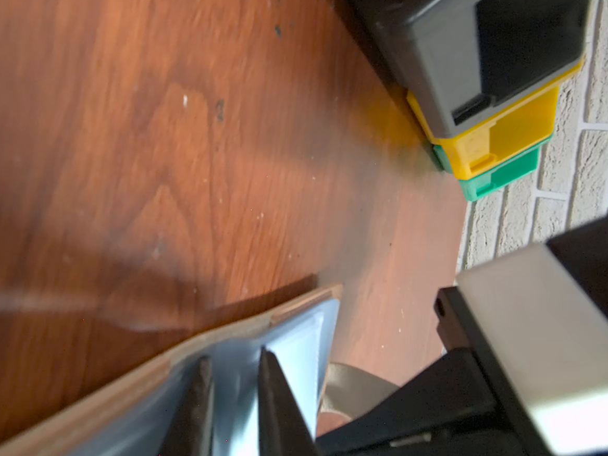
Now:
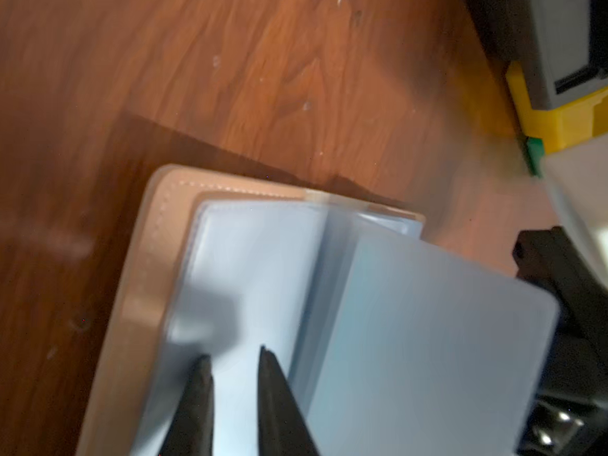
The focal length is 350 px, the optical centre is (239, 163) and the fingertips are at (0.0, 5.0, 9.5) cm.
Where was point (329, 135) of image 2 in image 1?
[203, 263]
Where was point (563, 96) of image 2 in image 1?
[461, 126]
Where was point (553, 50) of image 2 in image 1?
[447, 89]
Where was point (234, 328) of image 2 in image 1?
out of view
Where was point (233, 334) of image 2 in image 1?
out of view
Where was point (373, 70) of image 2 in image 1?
[253, 160]
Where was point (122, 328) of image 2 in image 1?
out of view
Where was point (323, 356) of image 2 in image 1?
out of view
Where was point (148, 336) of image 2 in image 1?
out of view
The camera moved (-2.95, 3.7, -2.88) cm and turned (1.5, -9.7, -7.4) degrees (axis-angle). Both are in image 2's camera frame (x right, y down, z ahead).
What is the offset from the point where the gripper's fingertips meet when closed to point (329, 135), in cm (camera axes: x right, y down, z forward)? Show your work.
Match in image 1: (203, 263)
Lens distortion: small
Corrected for the turn = (203, 263) rotated by (-1.5, 9.7, 7.4) degrees = (249, 271)
Parallax in y = 271 - 135 = 136 px
Pixels from centre = 271 - 163 = 108 px
Depth = (focal length * move down - pixels from centre * move ahead) / parallax = (350 * 3.7 - 108 * (-2.88)) / 136 = (1295 - (-311.04)) / 136 = 1606.04 / 136 = 11.8 cm
Right of the camera = (x - centre x) * depth / focal length = (329 - 239) * 11.8 / 350 = 3.0 cm
Down from the camera = (y - centre y) * depth / focal length = (135 - 163) * 11.8 / 350 = -0.9 cm
From the fingertips = (right, down, depth) - fingertips = (3.0, -0.9, 11.8) - (0.0, 5.0, 9.5) = (3.0, -5.9, 2.3) cm
Would the fingertips close on that exact spot? no
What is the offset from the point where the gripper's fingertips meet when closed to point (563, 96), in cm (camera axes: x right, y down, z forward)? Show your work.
Match in image 1: (461, 126)
Lens distortion: small
Corrected for the turn = (461, 126) rotated by (-1.5, 9.7, 7.4) degrees = (557, 168)
Parallax in y = 168 - 96 = 72 px
Pixels from centre = 168 - 163 = 5 px
Depth = (focal length * move down - pixels from centre * move ahead) / parallax = (350 * 3.7 - 5 * (-2.88)) / 72 = (1295 - (-14.4)) / 72 = 1309.4 / 72 = 18.2 cm
Right of the camera ≈ 16.9 cm
Down from the camera ≈ -3.3 cm
From the fingertips = (right, down, depth) - fingertips = (16.9, -3.3, 18.2) - (0.0, 5.0, 9.5) = (16.9, -8.3, 8.7) cm
Would the fingertips close on that exact spot? no
